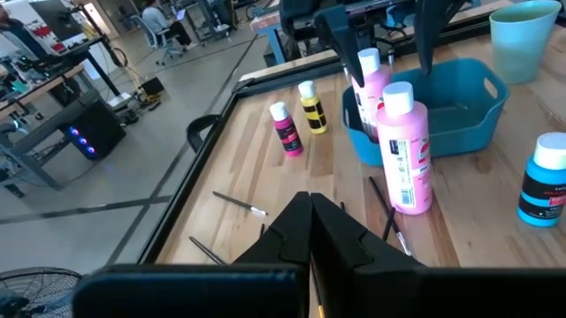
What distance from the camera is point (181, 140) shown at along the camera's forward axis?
2.83m

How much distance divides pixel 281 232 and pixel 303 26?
0.915 ft

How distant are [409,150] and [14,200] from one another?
13.357ft

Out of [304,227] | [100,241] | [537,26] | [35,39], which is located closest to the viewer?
[304,227]

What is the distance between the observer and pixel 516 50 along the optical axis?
0.43 m

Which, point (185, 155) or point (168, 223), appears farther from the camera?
point (185, 155)

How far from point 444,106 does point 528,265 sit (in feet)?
0.93

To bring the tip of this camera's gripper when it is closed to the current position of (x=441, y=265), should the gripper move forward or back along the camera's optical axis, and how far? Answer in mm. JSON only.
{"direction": "forward", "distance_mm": 182}

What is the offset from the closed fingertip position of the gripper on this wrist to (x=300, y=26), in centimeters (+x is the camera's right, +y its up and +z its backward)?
(0.6, 15.9, -18.5)

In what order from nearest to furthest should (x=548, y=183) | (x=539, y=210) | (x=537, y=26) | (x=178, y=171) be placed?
(x=548, y=183), (x=539, y=210), (x=537, y=26), (x=178, y=171)

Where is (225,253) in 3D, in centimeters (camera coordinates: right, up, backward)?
(-8.4, -13.0, -40.2)

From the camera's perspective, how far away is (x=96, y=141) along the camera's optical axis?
310.1cm

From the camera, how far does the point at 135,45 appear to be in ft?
17.87

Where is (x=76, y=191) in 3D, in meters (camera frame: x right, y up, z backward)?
(-1.993, -0.286, -2.711)

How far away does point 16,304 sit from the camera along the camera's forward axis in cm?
115.0

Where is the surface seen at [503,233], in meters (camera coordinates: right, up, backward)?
(0.228, -0.075, -0.295)

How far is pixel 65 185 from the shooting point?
2.88 m

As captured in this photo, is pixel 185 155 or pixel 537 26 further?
pixel 185 155

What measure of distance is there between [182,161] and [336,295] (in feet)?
8.51

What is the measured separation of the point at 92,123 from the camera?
121.18 inches

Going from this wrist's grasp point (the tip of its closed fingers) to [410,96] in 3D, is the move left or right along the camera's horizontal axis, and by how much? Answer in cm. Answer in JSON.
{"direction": "right", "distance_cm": 10.8}

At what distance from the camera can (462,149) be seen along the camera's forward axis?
38.0 cm

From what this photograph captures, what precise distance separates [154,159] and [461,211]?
2.77 metres

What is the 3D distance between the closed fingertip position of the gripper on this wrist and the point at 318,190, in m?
0.33

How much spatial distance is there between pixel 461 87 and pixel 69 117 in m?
3.55

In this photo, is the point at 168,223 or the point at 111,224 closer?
the point at 168,223

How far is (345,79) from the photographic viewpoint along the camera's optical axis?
69.6cm
